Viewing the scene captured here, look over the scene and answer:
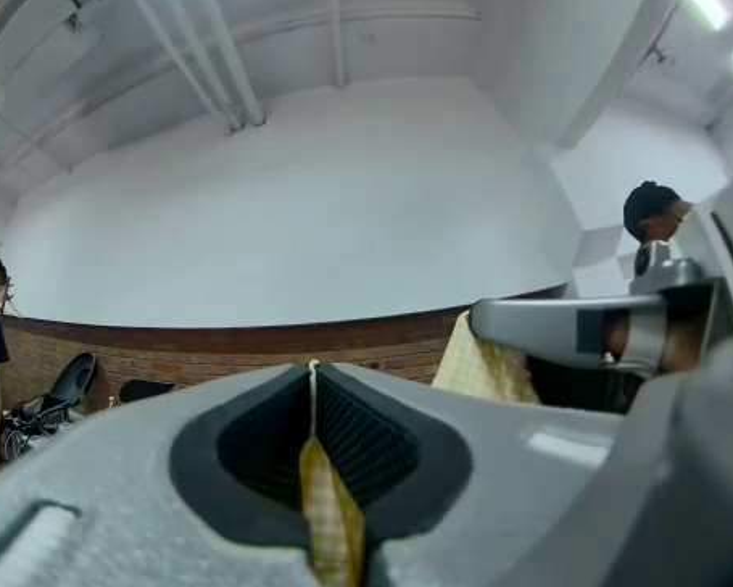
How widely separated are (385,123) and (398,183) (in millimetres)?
484

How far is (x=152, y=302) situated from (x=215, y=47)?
1.69 metres

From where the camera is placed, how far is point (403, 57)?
127.3cm

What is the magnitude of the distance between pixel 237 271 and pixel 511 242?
144.3cm

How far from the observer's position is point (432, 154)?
130.7 cm

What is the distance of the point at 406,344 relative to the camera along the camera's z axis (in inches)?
47.96

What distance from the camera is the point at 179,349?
1122 mm

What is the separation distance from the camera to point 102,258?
1.06 meters

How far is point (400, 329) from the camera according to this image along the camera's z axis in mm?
1229

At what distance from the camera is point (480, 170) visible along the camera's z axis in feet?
4.28

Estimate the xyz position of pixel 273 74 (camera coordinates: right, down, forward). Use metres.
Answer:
(-0.595, -1.524, 1.191)

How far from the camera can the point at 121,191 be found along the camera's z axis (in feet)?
3.77

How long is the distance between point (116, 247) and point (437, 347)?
6.779ft

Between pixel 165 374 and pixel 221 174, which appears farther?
pixel 221 174

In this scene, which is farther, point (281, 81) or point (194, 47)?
point (281, 81)

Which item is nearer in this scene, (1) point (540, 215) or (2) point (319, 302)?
(2) point (319, 302)

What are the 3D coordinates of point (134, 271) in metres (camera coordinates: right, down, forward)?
(-1.394, -0.076, 1.066)
